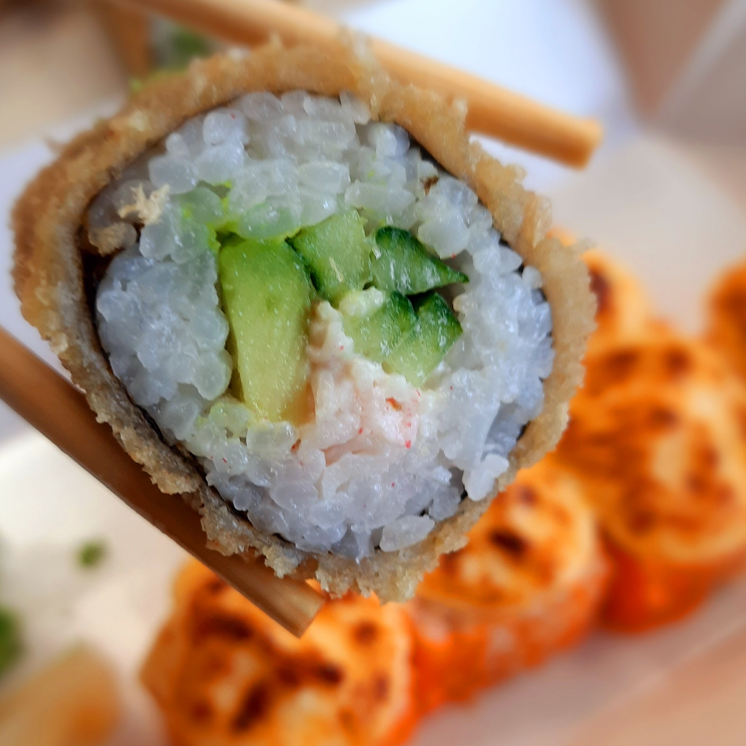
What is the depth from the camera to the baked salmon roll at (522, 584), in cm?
21.2
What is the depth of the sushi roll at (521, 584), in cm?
21.2
